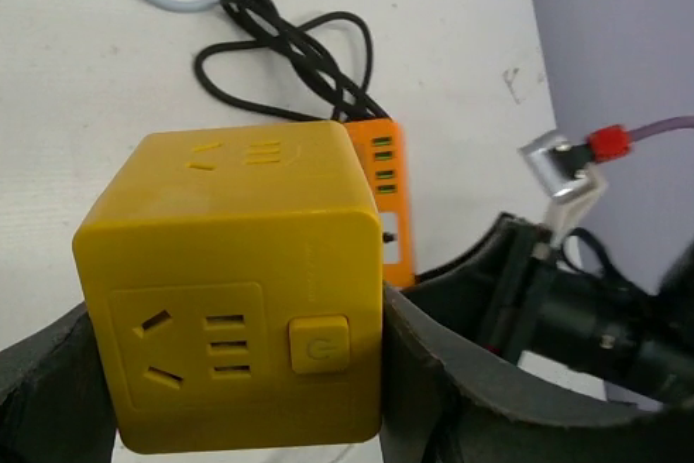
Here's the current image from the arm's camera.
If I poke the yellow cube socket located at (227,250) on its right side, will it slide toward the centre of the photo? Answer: no
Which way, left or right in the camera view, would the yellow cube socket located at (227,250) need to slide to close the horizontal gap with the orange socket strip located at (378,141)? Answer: right
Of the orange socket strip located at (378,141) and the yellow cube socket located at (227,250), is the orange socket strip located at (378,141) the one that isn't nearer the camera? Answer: yes
